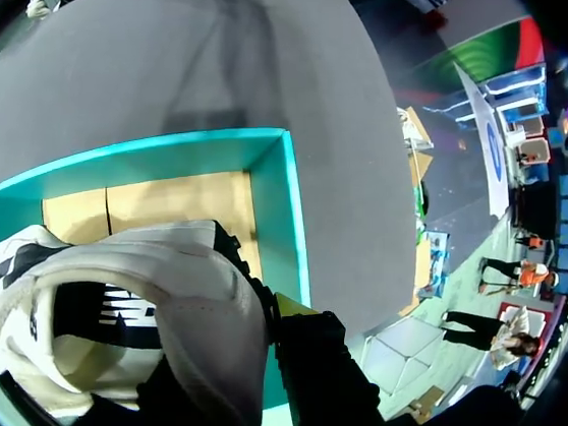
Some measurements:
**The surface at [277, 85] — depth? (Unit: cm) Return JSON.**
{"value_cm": 32.3}

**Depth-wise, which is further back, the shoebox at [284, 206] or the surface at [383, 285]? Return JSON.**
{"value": "surface at [383, 285]"}

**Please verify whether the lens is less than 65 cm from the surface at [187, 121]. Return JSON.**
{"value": true}

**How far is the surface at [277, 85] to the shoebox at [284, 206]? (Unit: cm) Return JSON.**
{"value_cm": 24.9}

